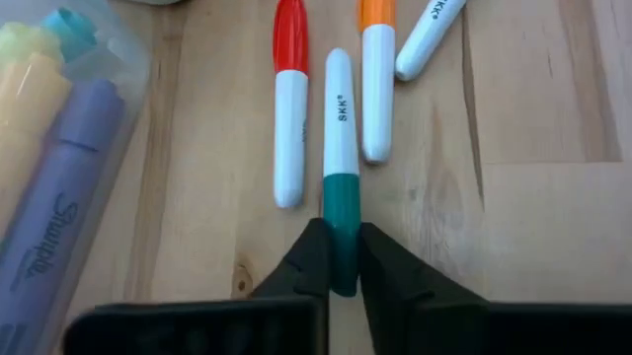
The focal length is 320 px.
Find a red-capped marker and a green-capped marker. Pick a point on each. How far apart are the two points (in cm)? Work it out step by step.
Red-capped marker: at (290, 20), depth ≈ 11.6 cm
Green-capped marker: at (341, 182), depth ≈ 10.0 cm
Gap in the image plane ≈ 6.2 cm
Depth gap = 11.6 - 10.0 = 1.6 cm
Straight-line distance = √(gap in the image plane² + depth gap²) = √(6.2² + 1.6²) = 6.4 cm
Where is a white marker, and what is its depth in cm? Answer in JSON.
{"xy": [437, 18], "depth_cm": 10.8}
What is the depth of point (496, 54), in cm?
11.0
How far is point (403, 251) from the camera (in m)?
0.082
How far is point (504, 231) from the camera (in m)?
0.098
